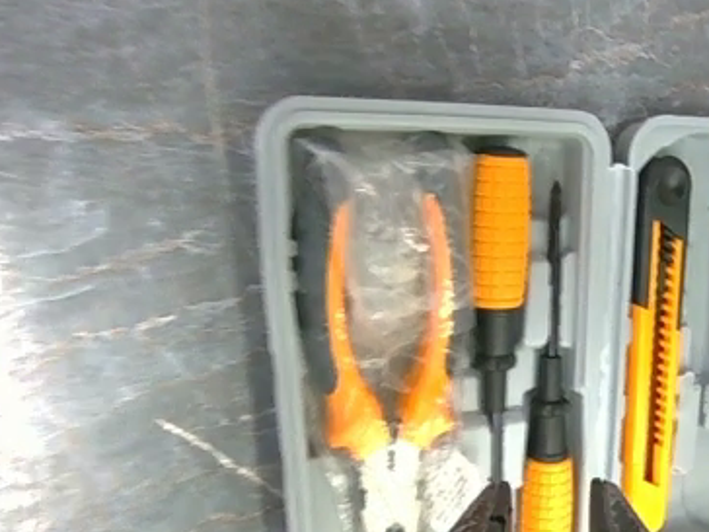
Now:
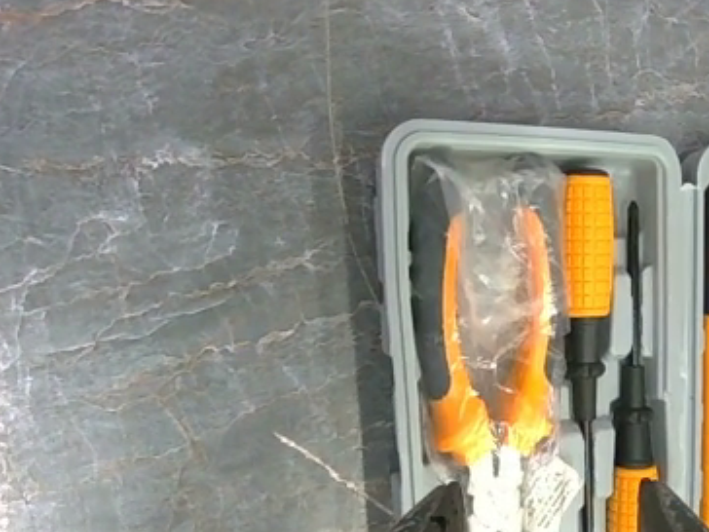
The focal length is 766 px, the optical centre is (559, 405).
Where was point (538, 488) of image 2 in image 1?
[438, 482]
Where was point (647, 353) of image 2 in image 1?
[566, 344]
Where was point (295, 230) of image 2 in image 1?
[171, 210]
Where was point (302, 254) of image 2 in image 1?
[181, 235]
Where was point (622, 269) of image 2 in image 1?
[541, 255]
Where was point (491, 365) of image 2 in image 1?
[381, 363]
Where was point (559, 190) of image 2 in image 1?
[466, 172]
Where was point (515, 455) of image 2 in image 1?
[412, 449]
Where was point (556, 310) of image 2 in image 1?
[457, 306]
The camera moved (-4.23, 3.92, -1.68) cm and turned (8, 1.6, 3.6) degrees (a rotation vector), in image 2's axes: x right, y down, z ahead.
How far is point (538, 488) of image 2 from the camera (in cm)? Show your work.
In image 1: (438, 482)
Lens distortion: small
Corrected for the turn = (438, 482) rotated by (-8, -1.6, -3.6) degrees = (421, 601)
Shift in x = 421 - 538 = -117 px
Pixels from centre = 421 - 559 = -138 px
Depth = (focal length * move right - pixels from centre * move ahead) / shift = (766 * (-4.23) - (-138) * (-1.68)) / (-117) = (-3240.18 - 231.84) / (-117) = -3472.02 / (-117) = 29.7 cm
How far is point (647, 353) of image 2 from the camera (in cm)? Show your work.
In image 1: (566, 344)
Lens distortion: small
Corrected for the turn = (566, 344) rotated by (-8, -1.6, -3.6) degrees = (544, 451)
Shift in x = 544 - 647 = -103 px
Pixels from centre = 544 - 559 = -15 px
Depth = (focal length * move right - pixels from centre * move ahead) / shift = (766 * (-4.23) - (-15) * (-1.68)) / (-103) = (-3240.18 - 25.2) / (-103) = -3265.38 / (-103) = 31.7 cm
